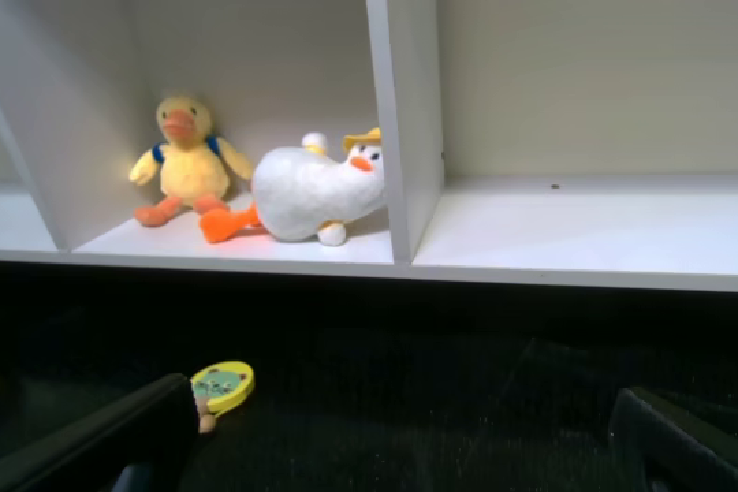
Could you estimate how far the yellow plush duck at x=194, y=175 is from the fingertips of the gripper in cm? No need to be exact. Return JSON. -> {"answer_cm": 41}
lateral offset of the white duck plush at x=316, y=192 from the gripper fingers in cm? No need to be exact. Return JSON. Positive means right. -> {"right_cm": -7}
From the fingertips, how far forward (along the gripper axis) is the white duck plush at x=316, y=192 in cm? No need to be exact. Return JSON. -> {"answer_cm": 24}
